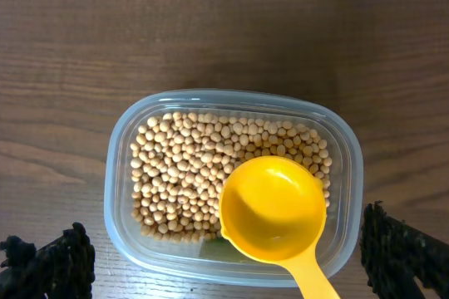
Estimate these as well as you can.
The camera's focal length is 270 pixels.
[request] How far is it, along the gripper's heading, from the fingertips to the yellow scoop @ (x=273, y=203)?
[reply] 7.4 cm.
[request] left or right for the yellow scoop
[reply] Right.
